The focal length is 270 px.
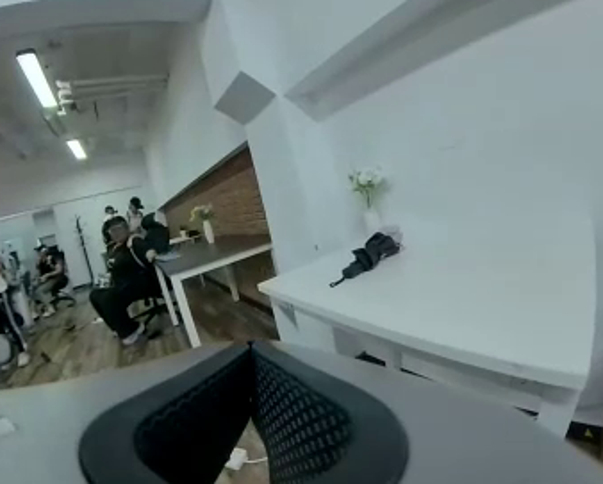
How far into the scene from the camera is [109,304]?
2.09 m

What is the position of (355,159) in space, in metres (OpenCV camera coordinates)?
(0.241, -0.349, 1.134)

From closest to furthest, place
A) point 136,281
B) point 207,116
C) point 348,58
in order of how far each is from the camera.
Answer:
point 348,58 < point 207,116 < point 136,281

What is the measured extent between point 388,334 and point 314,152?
950 millimetres

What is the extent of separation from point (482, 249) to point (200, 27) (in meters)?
1.70

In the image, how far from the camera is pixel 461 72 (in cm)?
68.8

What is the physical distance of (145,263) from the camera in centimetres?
225.0

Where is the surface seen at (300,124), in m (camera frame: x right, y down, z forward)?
(0.007, -0.544, 1.182)

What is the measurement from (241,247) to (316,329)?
79.7 cm

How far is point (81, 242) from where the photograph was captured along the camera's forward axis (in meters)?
3.84

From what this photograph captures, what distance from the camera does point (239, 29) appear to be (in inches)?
39.38

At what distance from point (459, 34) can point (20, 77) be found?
13.842 feet

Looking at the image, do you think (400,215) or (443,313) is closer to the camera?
(443,313)

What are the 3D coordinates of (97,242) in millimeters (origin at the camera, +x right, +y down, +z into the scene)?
(-3637, 83, 3992)

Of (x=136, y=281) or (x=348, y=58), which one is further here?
(x=136, y=281)

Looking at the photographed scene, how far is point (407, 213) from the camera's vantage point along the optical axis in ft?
3.34

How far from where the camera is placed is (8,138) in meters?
2.74

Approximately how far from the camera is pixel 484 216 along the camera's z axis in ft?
2.60

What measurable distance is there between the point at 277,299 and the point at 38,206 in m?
5.31

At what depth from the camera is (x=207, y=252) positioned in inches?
76.28

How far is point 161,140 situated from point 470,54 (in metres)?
4.16

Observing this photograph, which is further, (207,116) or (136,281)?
(136,281)

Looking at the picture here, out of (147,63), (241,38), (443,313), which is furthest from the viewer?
(147,63)
